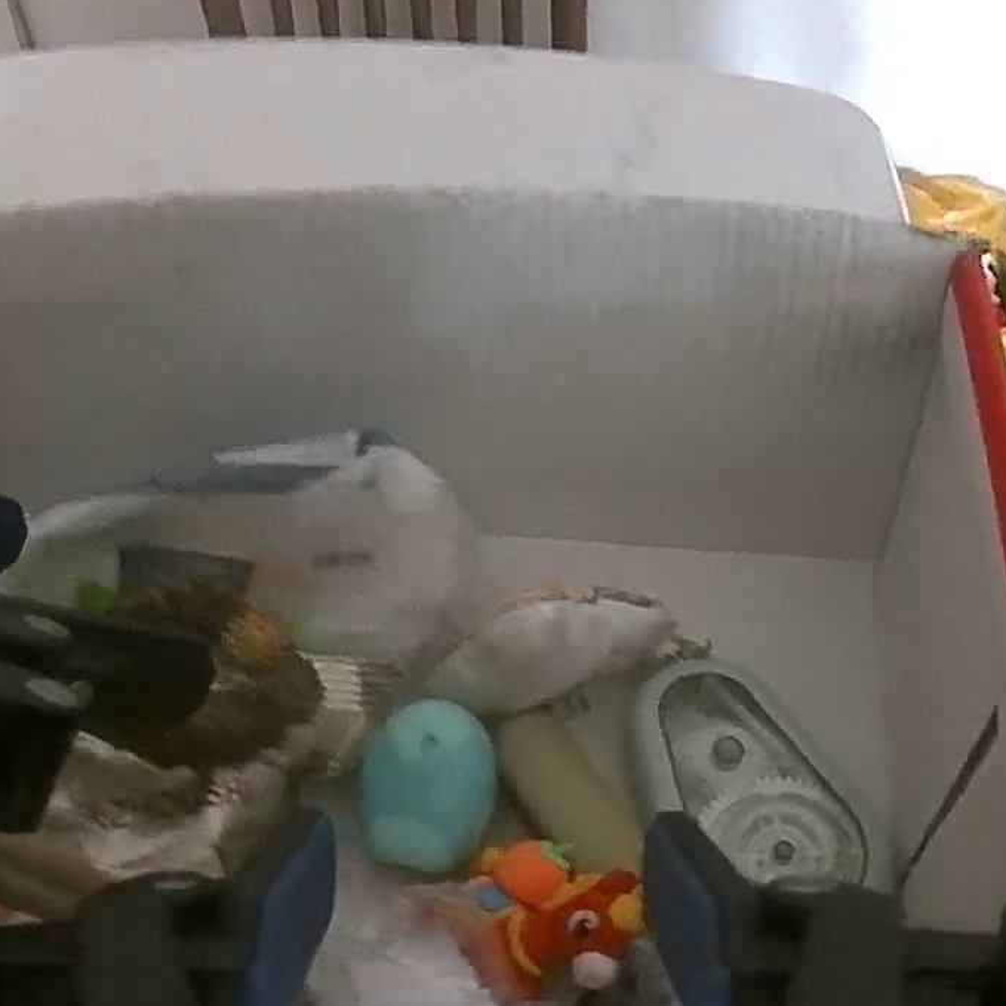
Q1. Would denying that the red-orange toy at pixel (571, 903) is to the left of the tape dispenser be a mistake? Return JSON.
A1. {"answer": "yes"}

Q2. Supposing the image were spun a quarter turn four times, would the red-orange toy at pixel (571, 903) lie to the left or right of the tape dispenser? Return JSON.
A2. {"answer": "left"}

